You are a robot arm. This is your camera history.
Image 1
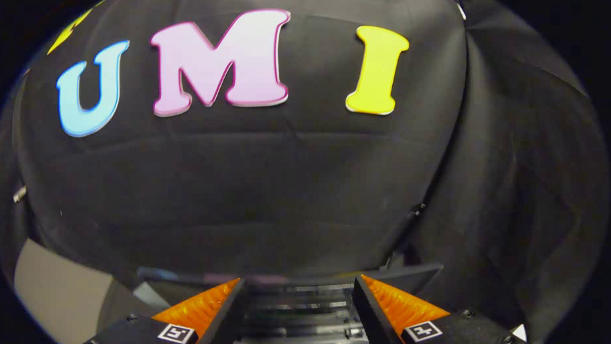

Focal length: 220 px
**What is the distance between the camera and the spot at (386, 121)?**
About 568 mm

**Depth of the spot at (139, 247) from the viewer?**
About 654 mm

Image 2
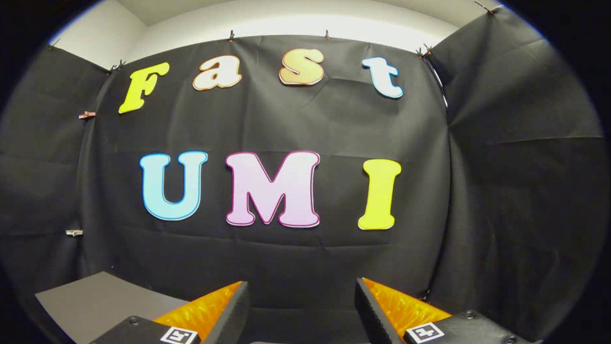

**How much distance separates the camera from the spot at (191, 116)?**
About 775 mm

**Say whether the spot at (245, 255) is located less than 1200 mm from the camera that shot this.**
Yes

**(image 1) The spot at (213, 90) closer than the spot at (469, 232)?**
Yes

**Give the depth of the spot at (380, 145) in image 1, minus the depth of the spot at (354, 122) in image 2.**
-182 mm

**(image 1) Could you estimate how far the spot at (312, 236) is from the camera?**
About 764 mm

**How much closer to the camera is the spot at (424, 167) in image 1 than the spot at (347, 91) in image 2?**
131 mm

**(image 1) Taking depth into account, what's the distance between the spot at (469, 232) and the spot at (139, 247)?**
About 1285 mm

